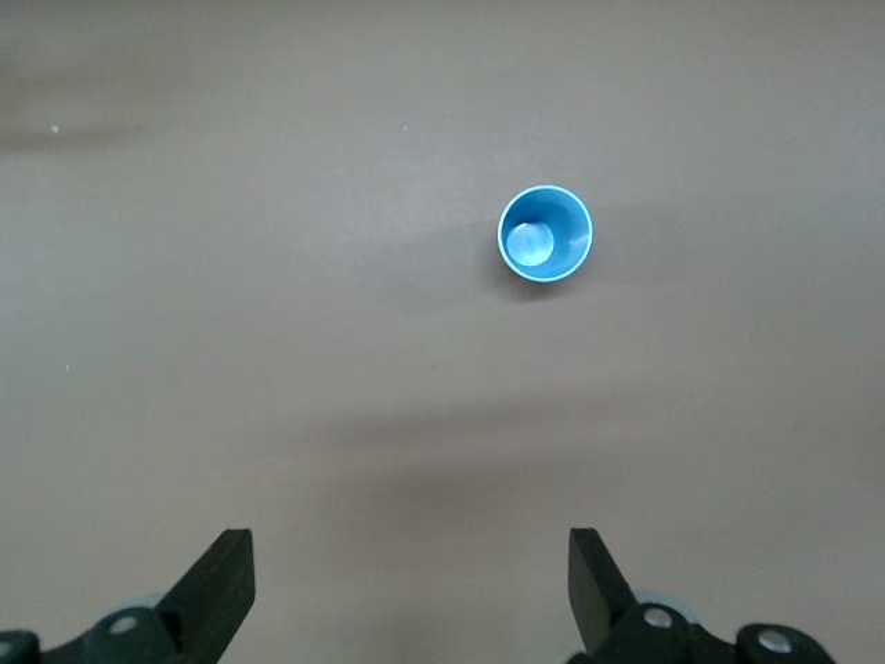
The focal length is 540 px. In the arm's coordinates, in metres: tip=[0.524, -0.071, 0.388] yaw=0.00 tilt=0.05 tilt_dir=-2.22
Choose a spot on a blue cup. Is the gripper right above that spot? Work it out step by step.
Blue cup: pixel (545, 228)
Going straight down, the gripper lands at: (449, 347)
Offset right in the picture ≈ 0.097 m
Offset up in the picture ≈ 0.119 m
Picture right, in the arm's axes = (cos(yaw), sin(yaw)) = (cos(0.00), sin(0.00)) = (1.000, 0.000)
Picture up, in the arm's axes = (-sin(yaw), cos(yaw)) = (0.000, 1.000)
Move = offset right * picture right + offset up * picture up = 0.097 * (1.000, 0.000) + 0.119 * (0.000, 1.000) = (0.097, 0.119) m
Goal = tip + move = (0.524, -0.071) + (0.097, 0.119) = (0.621, 0.048) m
Length of the move = sqrt(0.097^2 + 0.119^2) = 0.154 m
Lined up (within 0.02 m)? 0.154 >= 0.02, so no
